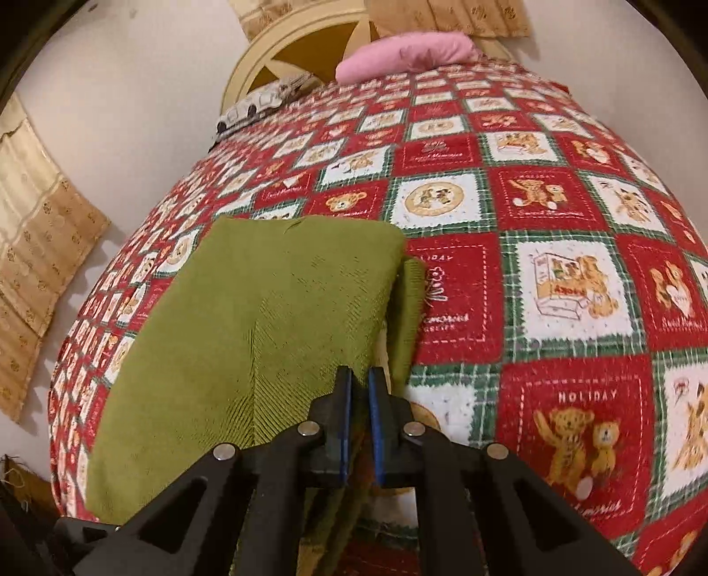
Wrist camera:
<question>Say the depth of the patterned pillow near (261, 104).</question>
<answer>39.1 inches</answer>
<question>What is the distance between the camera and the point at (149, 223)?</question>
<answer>29.4 inches</answer>
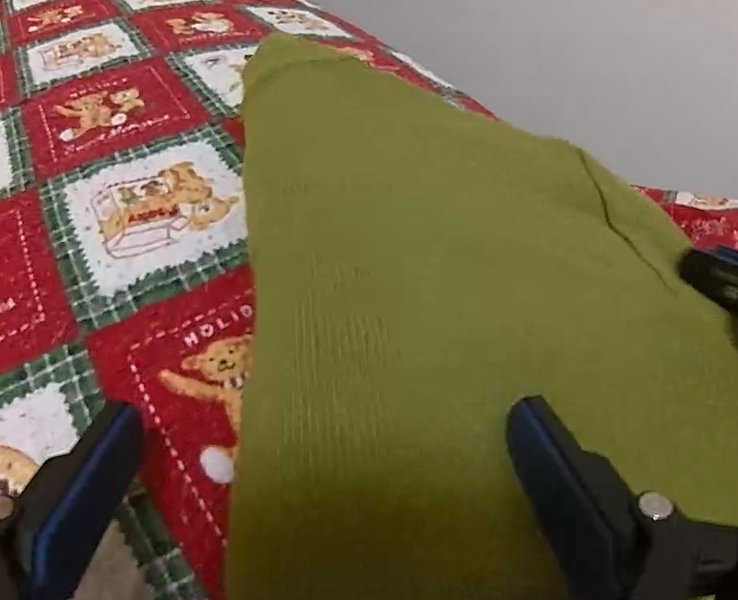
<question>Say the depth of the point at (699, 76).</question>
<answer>28.9 inches</answer>
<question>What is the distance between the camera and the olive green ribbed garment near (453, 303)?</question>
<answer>5.0 inches</answer>
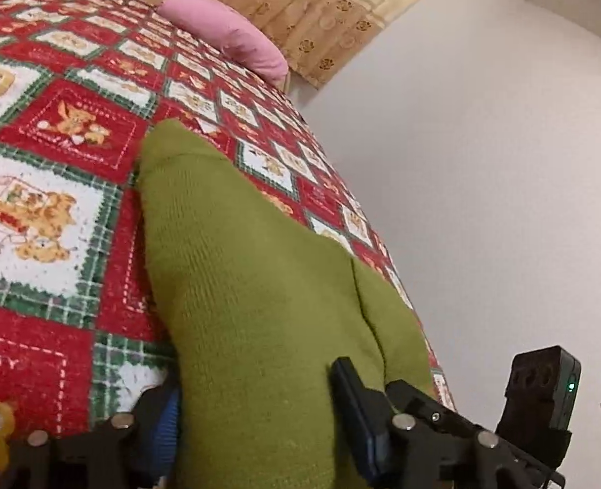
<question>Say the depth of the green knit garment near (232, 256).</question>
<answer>4.3 inches</answer>
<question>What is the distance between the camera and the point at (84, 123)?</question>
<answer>6.0 inches</answer>
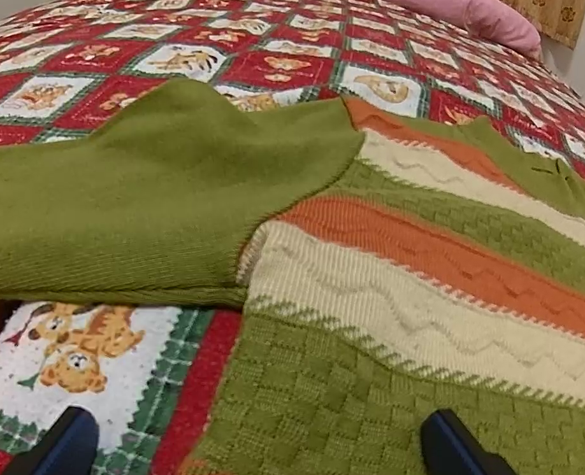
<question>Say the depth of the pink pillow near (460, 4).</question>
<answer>36.0 inches</answer>
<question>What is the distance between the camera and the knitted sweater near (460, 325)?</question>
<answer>5.0 inches</answer>
